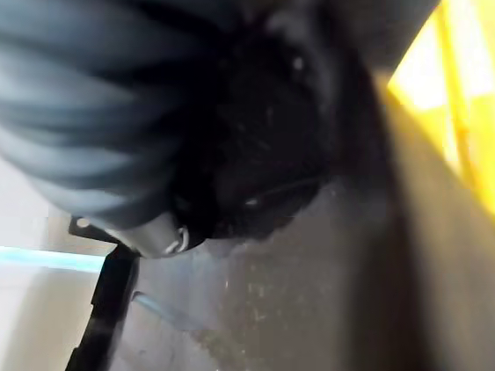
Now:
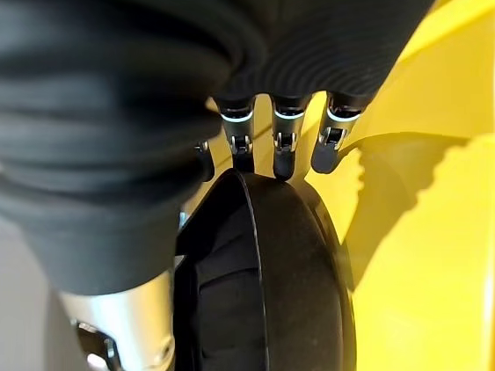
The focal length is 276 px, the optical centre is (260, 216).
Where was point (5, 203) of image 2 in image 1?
moved
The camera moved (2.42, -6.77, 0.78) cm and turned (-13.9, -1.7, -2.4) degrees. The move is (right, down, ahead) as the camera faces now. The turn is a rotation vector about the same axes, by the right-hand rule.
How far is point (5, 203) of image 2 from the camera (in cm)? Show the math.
Same point in image 1: it moved, so can't triangulate
Depth ≈ 5.1 cm
